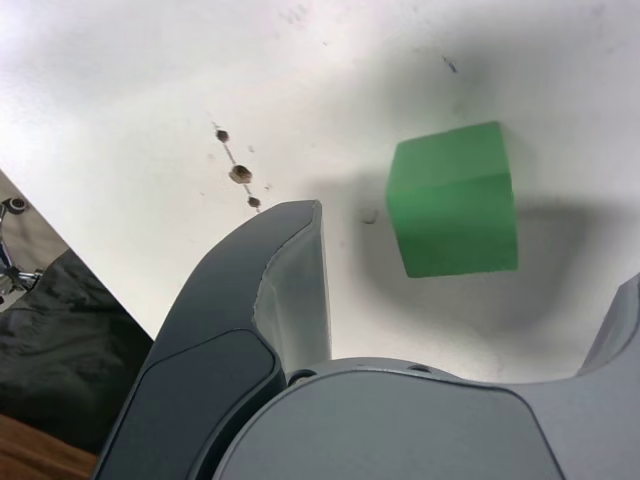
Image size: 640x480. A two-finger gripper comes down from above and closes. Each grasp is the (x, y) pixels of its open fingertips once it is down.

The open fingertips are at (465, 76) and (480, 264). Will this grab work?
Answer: Yes

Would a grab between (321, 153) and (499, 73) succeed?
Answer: No

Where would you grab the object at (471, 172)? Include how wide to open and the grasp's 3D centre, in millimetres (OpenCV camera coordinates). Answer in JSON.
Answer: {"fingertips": [[376, 201], [541, 171]], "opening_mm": 62, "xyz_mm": [53, -21, 152]}

